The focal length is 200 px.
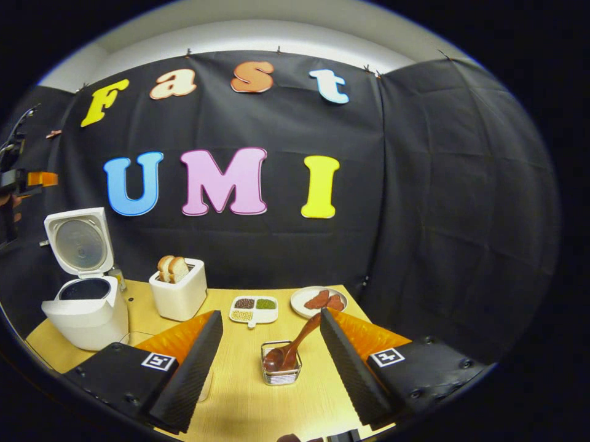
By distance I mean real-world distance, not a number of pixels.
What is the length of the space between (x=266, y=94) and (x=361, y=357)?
3.114 ft

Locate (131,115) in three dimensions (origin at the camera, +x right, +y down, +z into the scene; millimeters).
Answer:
(-717, -572, 534)

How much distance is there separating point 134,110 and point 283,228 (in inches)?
38.02

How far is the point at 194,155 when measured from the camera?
0.695 meters

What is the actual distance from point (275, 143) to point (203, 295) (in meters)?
0.720

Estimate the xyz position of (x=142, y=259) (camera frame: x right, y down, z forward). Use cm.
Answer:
(-70.3, 20.8, 70.6)

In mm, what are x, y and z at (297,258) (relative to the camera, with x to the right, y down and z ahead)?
(15, 190, 881)

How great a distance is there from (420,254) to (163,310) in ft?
3.247

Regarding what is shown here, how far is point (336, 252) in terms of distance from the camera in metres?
0.918

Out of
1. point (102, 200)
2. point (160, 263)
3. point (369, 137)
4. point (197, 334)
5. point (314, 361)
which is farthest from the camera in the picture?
point (369, 137)

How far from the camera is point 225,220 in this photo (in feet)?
2.565

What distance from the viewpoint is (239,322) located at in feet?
1.689

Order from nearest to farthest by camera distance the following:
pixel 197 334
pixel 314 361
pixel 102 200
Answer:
pixel 197 334 → pixel 314 361 → pixel 102 200

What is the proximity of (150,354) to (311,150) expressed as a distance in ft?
2.827

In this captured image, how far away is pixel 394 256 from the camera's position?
0.848 metres

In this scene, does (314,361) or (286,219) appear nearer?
(314,361)

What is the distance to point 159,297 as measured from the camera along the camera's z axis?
43.1 cm

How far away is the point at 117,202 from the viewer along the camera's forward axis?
604 mm

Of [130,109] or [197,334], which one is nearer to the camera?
[197,334]

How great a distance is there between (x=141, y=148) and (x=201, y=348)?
92.1cm

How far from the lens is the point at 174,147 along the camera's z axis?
0.663 m

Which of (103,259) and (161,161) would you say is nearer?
(103,259)

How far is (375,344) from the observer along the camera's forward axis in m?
0.084
